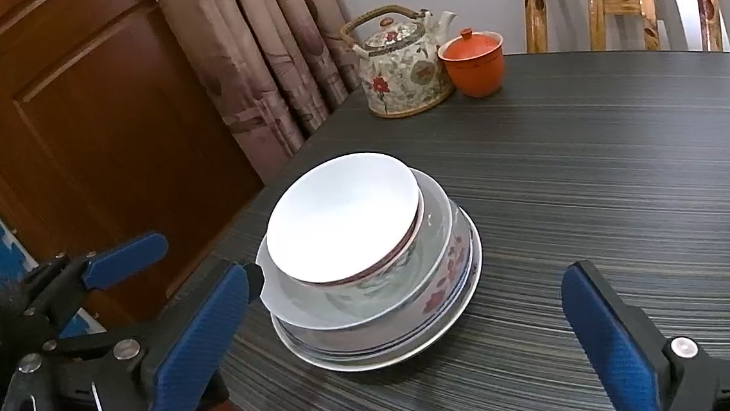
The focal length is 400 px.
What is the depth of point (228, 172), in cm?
100.3
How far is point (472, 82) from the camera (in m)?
0.507
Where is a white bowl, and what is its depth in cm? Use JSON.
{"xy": [350, 210], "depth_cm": 27.2}
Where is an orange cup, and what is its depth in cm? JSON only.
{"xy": [475, 62], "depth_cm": 48.3}
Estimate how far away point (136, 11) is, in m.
0.748
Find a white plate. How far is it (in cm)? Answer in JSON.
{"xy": [418, 343], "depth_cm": 23.7}
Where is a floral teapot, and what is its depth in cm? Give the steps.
Location: (404, 74)
Edge pixels: (360, 75), (444, 42)
Apparent span = √((444 − 360)² + (75 − 42)²) = 90 px
True span ≈ 12.7 cm
Distance = focal length × true span / apparent span = 400 × 12.7 / 90 = 56.4 cm
